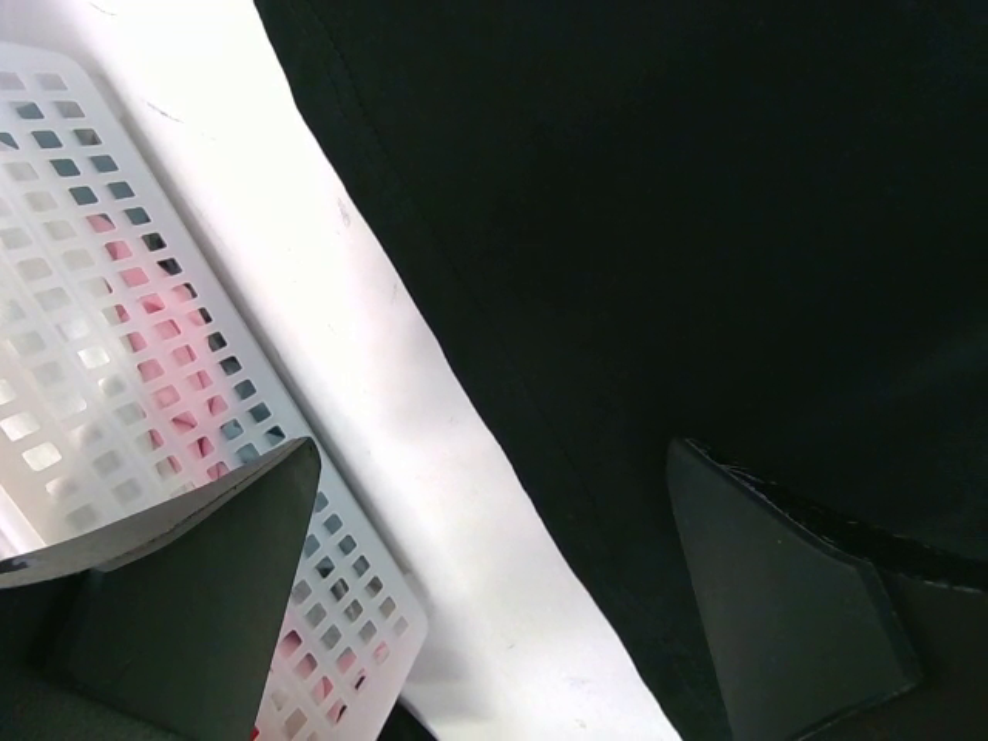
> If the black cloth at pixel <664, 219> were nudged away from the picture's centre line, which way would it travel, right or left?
right
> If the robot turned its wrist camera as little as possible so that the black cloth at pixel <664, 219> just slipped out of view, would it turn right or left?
left
